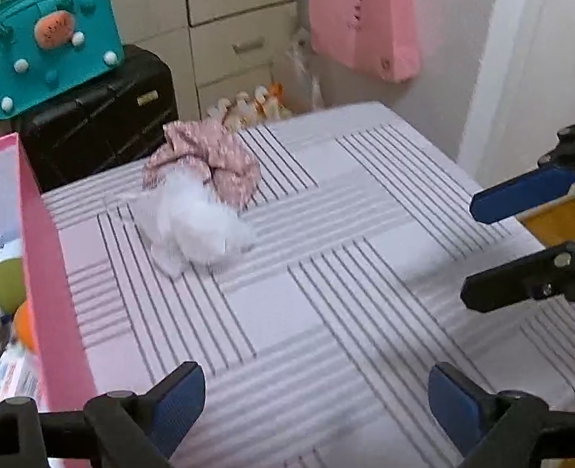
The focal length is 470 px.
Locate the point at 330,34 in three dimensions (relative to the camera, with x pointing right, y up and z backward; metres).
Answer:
(0.099, 0.487, -1.066)

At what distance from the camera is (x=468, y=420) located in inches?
3.99

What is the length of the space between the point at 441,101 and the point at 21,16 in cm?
86.7

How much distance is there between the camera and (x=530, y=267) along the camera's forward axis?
0.534 feet

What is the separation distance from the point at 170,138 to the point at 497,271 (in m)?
0.306

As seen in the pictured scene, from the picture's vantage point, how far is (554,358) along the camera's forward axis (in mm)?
301

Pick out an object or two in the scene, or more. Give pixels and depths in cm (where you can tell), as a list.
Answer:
- pink box (41, 276)
- teal handbag (44, 37): 71.7 cm
- crumpled pink floral cloth (207, 160): 42.0 cm
- white fluffy toy (197, 229): 33.0 cm
- black suitcase (100, 119): 88.6 cm
- pink bag (363, 19): 95.9 cm

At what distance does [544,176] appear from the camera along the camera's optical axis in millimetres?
203

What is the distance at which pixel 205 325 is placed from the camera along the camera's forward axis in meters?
0.328

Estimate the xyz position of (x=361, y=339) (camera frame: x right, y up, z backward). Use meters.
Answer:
(0.052, -0.073, -0.319)

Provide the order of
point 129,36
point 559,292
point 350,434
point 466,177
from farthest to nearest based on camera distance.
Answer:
point 129,36
point 466,177
point 350,434
point 559,292

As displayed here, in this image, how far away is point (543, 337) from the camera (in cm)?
31.5

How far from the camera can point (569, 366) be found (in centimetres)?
29.5

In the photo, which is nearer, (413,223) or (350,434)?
(350,434)

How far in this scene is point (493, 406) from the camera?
9.5 centimetres

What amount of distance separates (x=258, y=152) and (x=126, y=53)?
2.197ft

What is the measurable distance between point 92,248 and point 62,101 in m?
0.604

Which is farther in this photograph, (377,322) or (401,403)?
(377,322)
